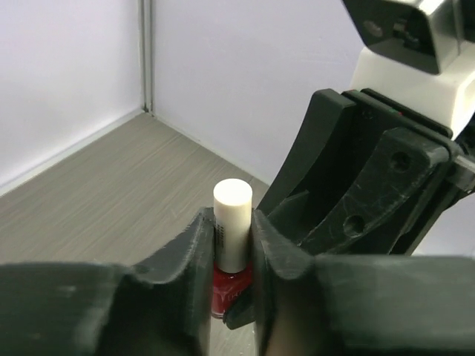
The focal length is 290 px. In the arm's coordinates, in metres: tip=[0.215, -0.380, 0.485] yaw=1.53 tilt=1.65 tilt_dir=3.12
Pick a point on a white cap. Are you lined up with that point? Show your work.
White cap: pixel (233, 193)
Going straight down, the gripper lands: below the picture
Gap right in the picture ≈ -0.006 m
Gap up in the picture ≈ -0.018 m (measured in the arm's xy plane; from this camera angle, the point appears above the landing spot)
Picture right, in the arm's axes = (cos(yaw), sin(yaw)) = (cos(1.53), sin(1.53)) = (0.041, 0.999)
Picture up, in the arm's axes = (-sin(yaw), cos(yaw)) = (-0.999, 0.041)
Move = gap right × picture right + gap up × picture up = -0.006 × (0.041, 0.999) + (-0.018) × (-0.999, 0.041) = (0.018, -0.007) m
New position = tip + move = (0.215, -0.380) + (0.018, -0.007) = (0.233, -0.387) m
Length of the move = √(0.018² + (-0.007)²) = 0.019 m
Lined up (within 0.02 m)? 0.019 < 0.02, so yes
